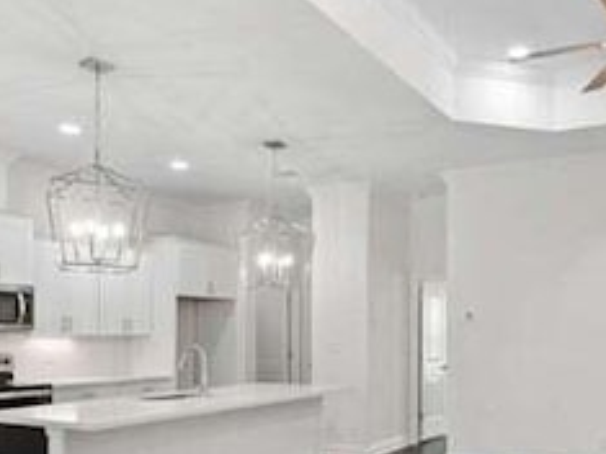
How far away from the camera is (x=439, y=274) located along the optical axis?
28.4 ft

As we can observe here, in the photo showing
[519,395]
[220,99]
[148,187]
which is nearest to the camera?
[220,99]

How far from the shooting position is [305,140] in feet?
21.5

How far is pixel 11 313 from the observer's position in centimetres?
691

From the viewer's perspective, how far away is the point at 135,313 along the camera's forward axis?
8042 mm

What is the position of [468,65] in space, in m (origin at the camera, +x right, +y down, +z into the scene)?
(1.38, -1.27, 5.79)

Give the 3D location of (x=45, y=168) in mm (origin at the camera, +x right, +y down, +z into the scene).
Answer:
(-2600, -516, 7878)

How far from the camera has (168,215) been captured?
9.39 m

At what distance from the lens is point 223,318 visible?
9226mm

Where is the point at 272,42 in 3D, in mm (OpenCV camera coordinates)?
(-141, -1053, 4429)

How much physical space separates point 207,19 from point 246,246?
5216mm

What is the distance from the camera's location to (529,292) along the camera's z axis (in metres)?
6.76

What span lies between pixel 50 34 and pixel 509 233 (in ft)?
14.7

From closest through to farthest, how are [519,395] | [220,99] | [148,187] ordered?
1. [220,99]
2. [519,395]
3. [148,187]

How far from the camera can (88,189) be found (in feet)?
26.5

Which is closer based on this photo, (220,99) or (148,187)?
(220,99)

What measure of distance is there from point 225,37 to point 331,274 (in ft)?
13.6

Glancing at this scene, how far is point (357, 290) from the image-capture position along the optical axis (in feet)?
26.0

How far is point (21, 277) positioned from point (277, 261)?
8.42 ft

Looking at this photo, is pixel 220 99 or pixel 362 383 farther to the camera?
pixel 362 383

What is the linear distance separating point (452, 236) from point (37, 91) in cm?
405

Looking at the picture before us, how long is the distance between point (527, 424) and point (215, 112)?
162 inches

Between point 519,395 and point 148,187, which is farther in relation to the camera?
point 148,187
